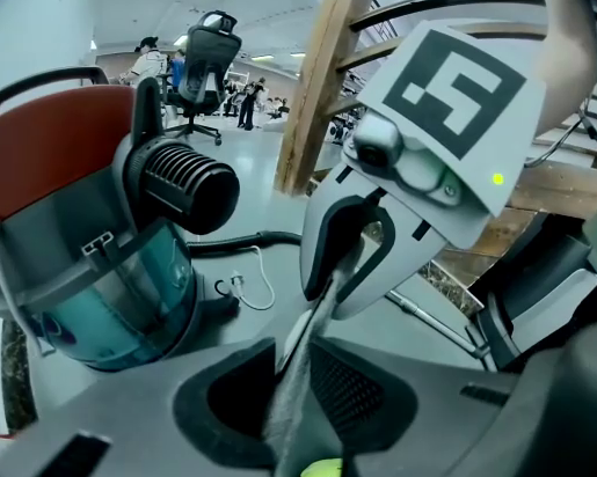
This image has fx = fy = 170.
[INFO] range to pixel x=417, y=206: 9.5 centimeters
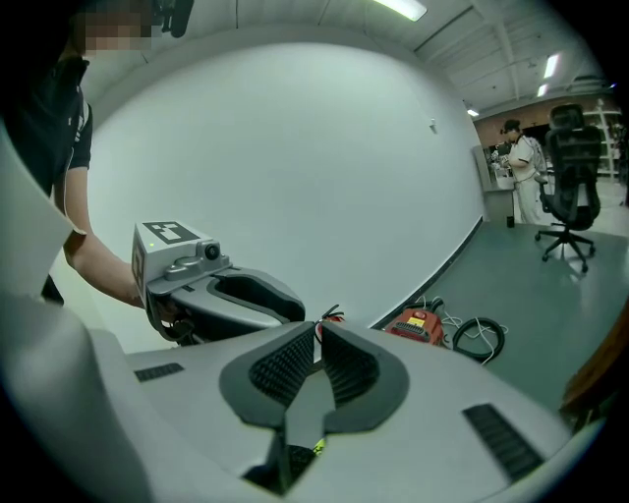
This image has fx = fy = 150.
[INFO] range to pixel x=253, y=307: 10.2 centimeters
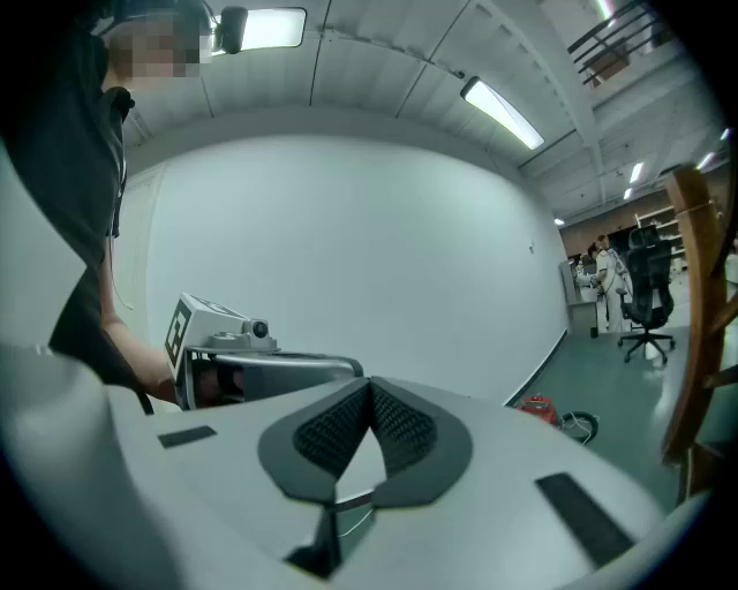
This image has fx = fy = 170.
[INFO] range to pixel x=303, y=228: 78.8 centimeters
